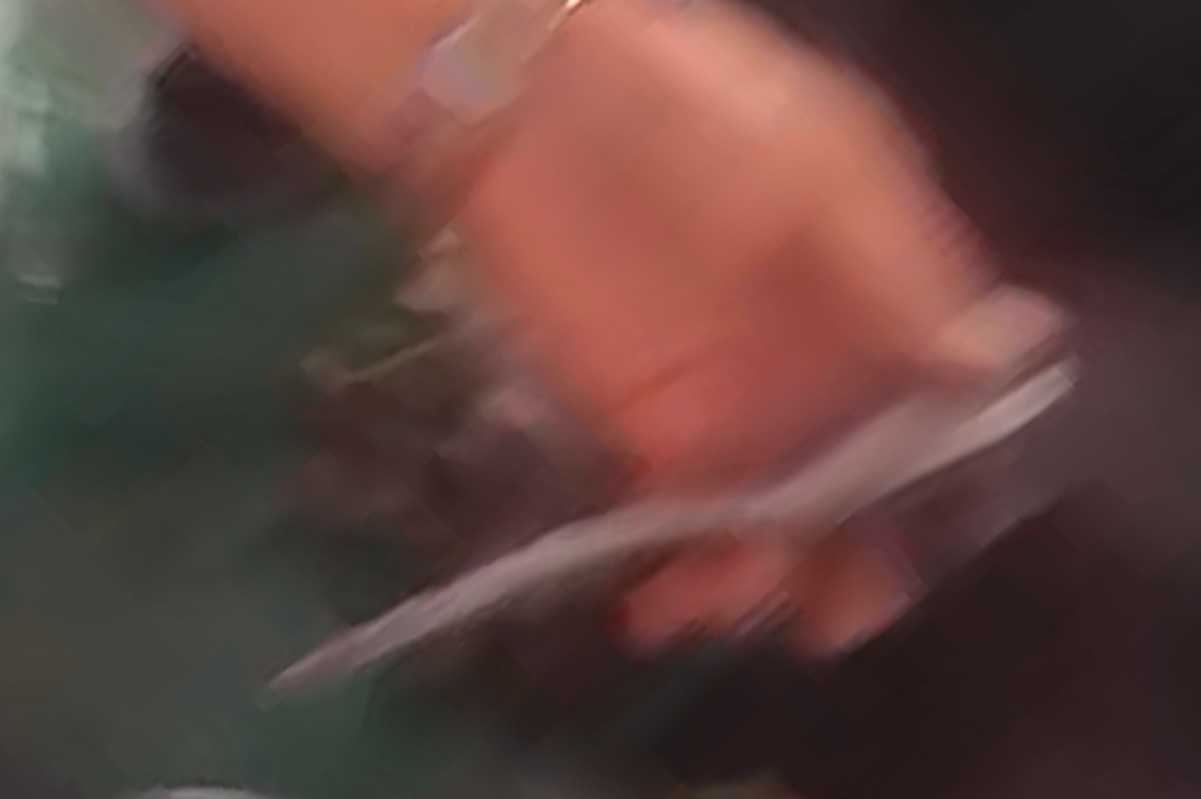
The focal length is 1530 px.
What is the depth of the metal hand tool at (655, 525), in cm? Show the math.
Edges: (267, 683), (1074, 387)
Actual size parallel to the image plane ≈ 17.5 cm
Size in the image = √((1074 - 267)² + (683 - 387)²) = 860 px
Distance from the camera = focal length × actual size / size in the image = 1530 × 17.5 / 860 = 31.1 cm
